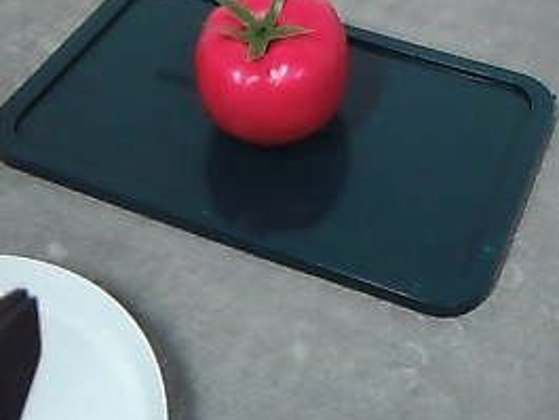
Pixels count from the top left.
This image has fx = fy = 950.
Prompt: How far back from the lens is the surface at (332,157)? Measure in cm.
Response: 49.2 cm

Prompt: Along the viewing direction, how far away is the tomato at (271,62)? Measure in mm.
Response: 453 mm

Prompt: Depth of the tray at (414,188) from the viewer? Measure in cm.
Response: 47.6 cm

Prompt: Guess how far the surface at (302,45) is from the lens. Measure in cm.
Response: 45.7 cm

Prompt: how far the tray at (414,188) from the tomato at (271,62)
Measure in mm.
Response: 97 mm

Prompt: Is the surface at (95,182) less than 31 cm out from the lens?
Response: Nope

